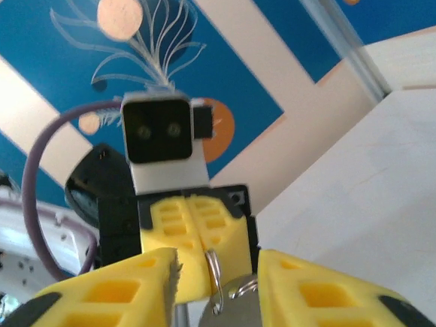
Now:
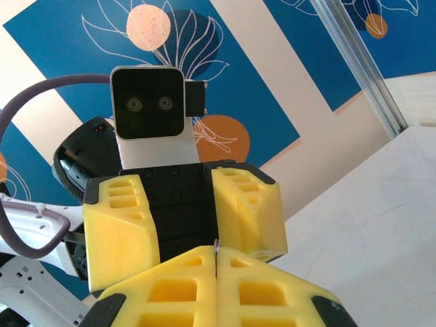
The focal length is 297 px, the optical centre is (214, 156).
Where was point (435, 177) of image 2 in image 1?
[418, 138]
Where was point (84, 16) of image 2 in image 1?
[54, 10]
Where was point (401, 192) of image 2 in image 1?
[386, 156]
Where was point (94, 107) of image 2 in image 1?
[74, 102]
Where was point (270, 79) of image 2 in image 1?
[250, 56]
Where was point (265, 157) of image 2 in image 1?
[252, 135]
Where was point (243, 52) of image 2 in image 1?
[220, 32]
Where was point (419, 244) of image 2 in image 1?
[403, 205]
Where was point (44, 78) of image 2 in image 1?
[21, 77]
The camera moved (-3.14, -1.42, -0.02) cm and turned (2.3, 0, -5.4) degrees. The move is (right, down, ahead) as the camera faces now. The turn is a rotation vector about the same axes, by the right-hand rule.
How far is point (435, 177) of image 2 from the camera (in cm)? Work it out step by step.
Same point in image 1: (418, 138)
Lens distortion: small
With the camera's turn undone = (418, 138) rotated by (-2.3, 0, 5.4) degrees = (418, 169)
Shift in x = 418 − 435 = -17 px
Pixels from centre = 418 − 214 = 204 px
Depth = (focal length × move right − pixels from centre × move ahead) / shift = (297 × (-3.14) − 204 × (-0.02)) / (-17) = (-932.58 − (-4.08)) / (-17) = -928.5 / (-17) = 54.6 cm
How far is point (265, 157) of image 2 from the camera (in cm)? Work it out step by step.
Same point in image 1: (252, 135)
Lens distortion: small
With the camera's turn undone = (252, 135) rotated by (-2.3, 0, 5.4) degrees = (253, 151)
Shift in x = 253 − 265 = -12 px
Pixels from centre = 253 − 214 = 39 px
Depth = (focal length × move right − pixels from centre × move ahead) / shift = (297 × (-3.14) − 39 × (-0.02)) / (-12) = (-932.58 − (-0.78)) / (-12) = -931.8 / (-12) = 77.6 cm
